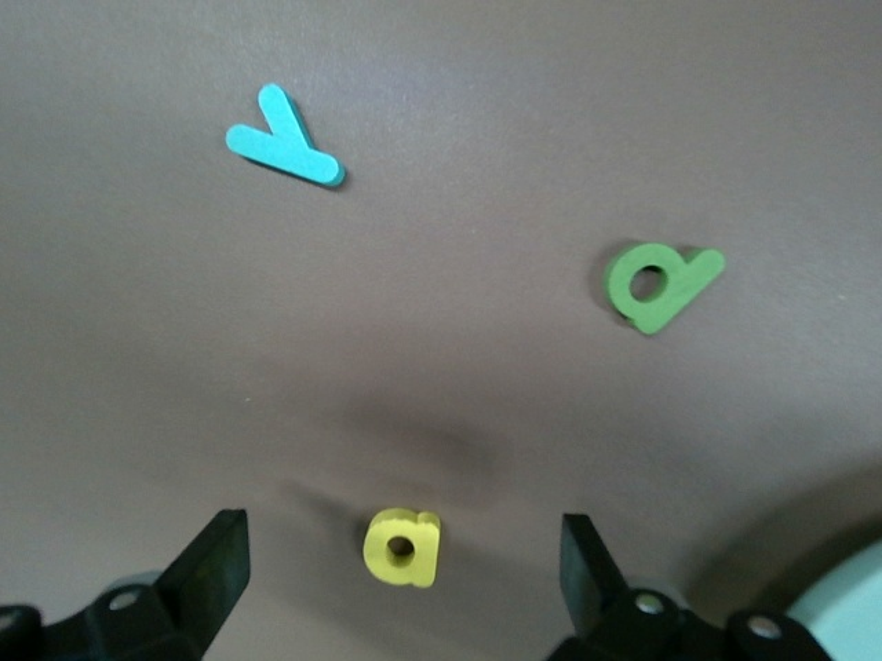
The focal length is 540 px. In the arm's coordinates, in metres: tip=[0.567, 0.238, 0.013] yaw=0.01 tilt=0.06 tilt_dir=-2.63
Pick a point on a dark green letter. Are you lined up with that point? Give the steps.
Dark green letter: at (660, 287)
Spot straight below the gripper: (415, 499)
Offset right in the image ≈ 0.078 m
Offset up in the image ≈ 0.071 m
Image right, in the arm's axes = (cos(yaw), sin(yaw)) = (cos(0.01), sin(0.01)) = (1.000, 0.010)
Image up, in the arm's axes = (-sin(yaw), cos(yaw)) = (-0.010, 1.000)
Move = offset right · image right + offset up · image up = 0.078 · (1.000, 0.010) + 0.071 · (-0.010, 1.000) = (0.077, 0.072) m
Goal = tip + move = (0.567, 0.238) + (0.077, 0.072) = (0.644, 0.310) m
Distance to move = √(0.077² + 0.072²) = 0.105 m
Lined up (within 0.02 m)? 0.105 ≥ 0.02, so no
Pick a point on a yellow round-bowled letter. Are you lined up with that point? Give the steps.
Yellow round-bowled letter: at (403, 547)
Spot straight below the gripper: (415, 499)
Offset right in the image ≈ -0.005 m
Offset up in the image ≈ -0.019 m
Image right, in the arm's axes = (cos(yaw), sin(yaw)) = (cos(0.01), sin(0.01)) = (1.000, 0.010)
Image up, in the arm's axes = (-sin(yaw), cos(yaw)) = (-0.010, 1.000)
Move = offset right · image right + offset up · image up = -0.005 · (1.000, 0.010) + (-0.019) · (-0.010, 1.000) = (-0.005, -0.019) m
Goal = tip + move = (0.567, 0.238) + (-0.005, -0.019) = (0.562, 0.219) m
Distance to move = √((-0.005)² + (-0.019)²) = 0.01965 m
Lined up (within 0.02 m)? 0.01965 < 0.02, so yes
